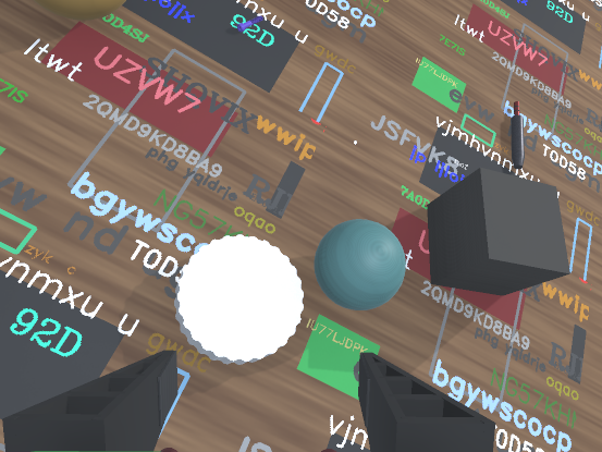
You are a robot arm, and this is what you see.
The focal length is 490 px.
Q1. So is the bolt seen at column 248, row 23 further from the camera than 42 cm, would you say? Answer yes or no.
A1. No

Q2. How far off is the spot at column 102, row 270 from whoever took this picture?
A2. About 21.1 cm

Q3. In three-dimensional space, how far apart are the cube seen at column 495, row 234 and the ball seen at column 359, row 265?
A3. About 7.1 cm

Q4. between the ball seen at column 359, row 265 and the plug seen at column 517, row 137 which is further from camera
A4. The plug

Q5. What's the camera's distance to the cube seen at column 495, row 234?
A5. About 22.8 cm

